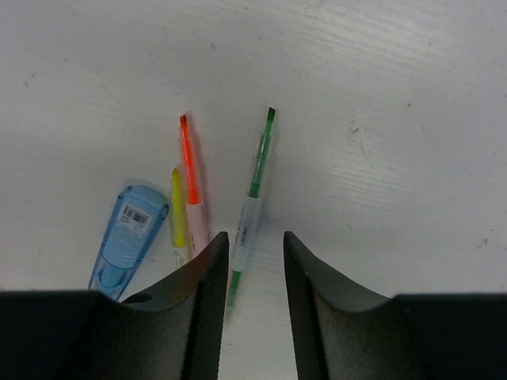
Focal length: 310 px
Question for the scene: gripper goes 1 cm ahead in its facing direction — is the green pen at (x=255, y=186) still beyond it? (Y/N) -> Y
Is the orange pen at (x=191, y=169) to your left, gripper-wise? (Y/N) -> Y
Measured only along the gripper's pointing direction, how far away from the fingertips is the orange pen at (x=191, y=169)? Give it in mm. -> 29 mm
